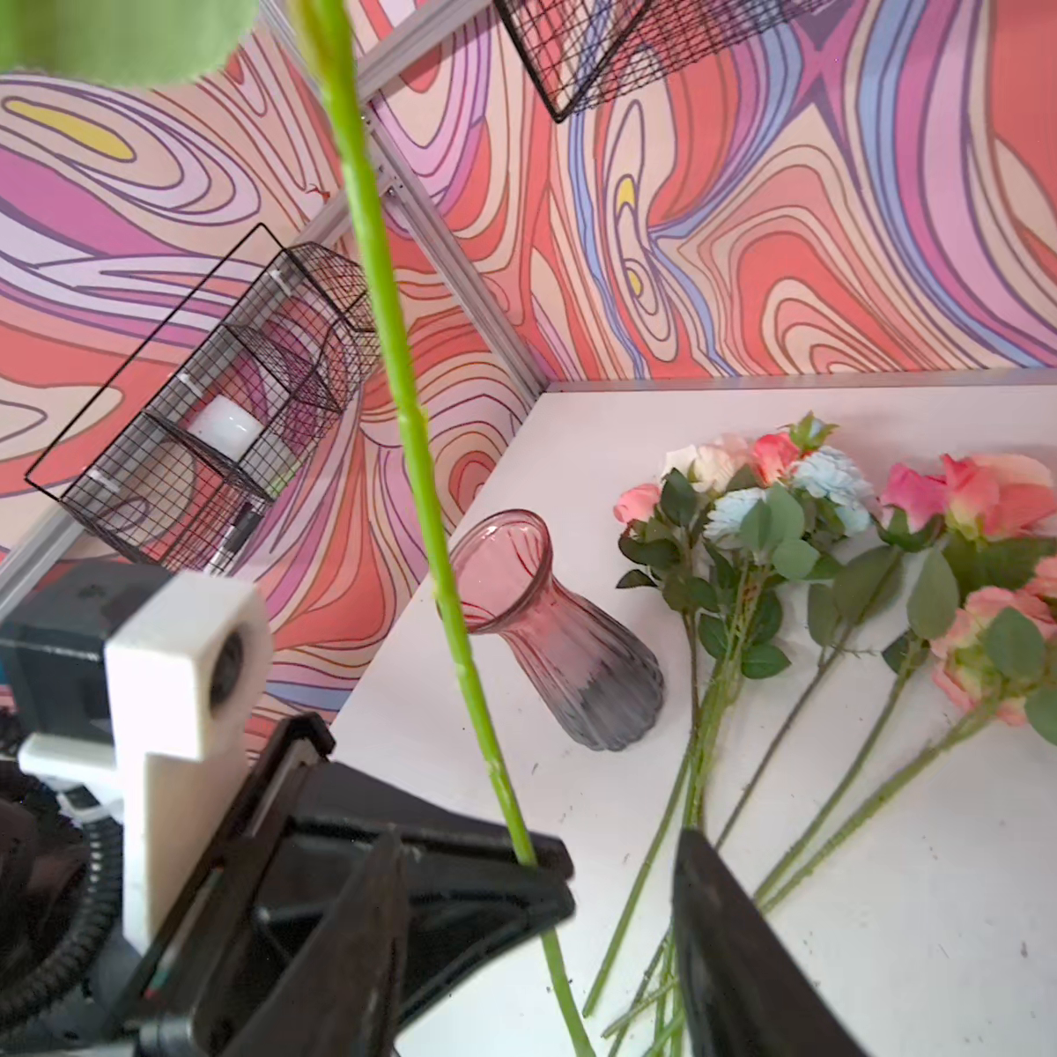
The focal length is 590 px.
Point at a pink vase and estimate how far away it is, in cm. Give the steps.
Location: (594, 673)
Opposite edges: (468, 530), (639, 737)
Span in pixels = √((639 - 468)² + (737 - 530)²) = 268 px
Physical span ≈ 22.2 cm
Depth = focal length · physical span / span in pixels = 590 · 22.2 / 268 = 48.9 cm
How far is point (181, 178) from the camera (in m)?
0.643
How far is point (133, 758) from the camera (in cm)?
12.9
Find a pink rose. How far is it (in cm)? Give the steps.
Location: (999, 486)
Opposite edges: (1001, 454), (1003, 538)
Span in pixels = √((1003 - 1001)² + (538 - 454)²) = 84 px
Physical span ≈ 5.7 cm
Depth = focal length · physical span / span in pixels = 590 · 5.7 / 84 = 40.0 cm
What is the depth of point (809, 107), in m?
0.491
